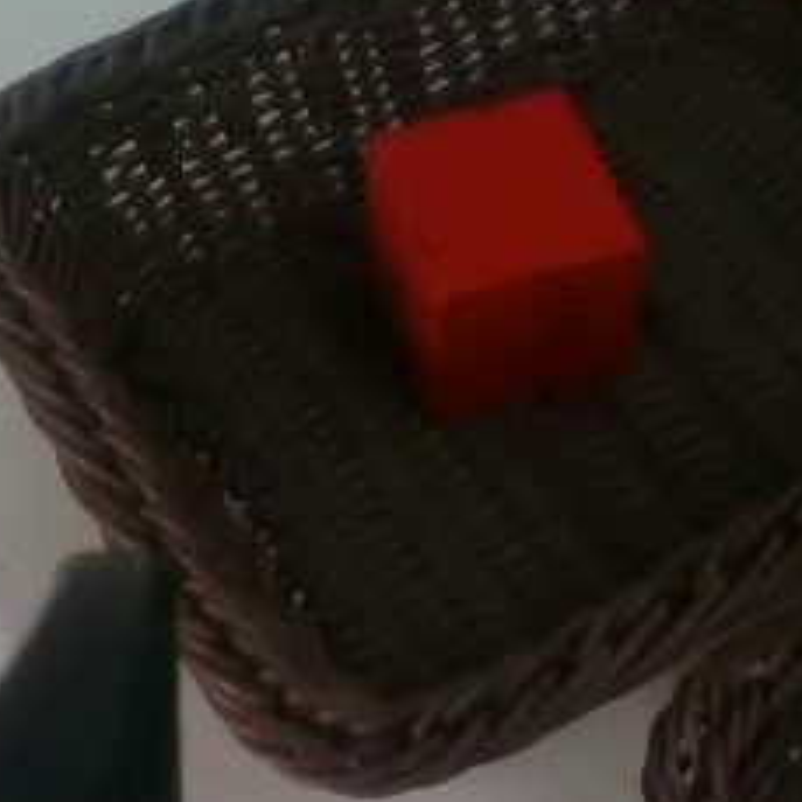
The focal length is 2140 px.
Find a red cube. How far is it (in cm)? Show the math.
Pixel: (509, 243)
Edges: (469, 109), (547, 386)
Size in pixels = sqrt((547 - 469)^2 + (386 - 109)^2) = 288 px
True size: about 6.7 cm
Depth = focal length * true size / size in pixels = 2140 * 6.7 / 288 = 49.8 cm
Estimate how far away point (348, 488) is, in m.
0.49
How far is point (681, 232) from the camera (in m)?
0.54
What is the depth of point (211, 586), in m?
0.42
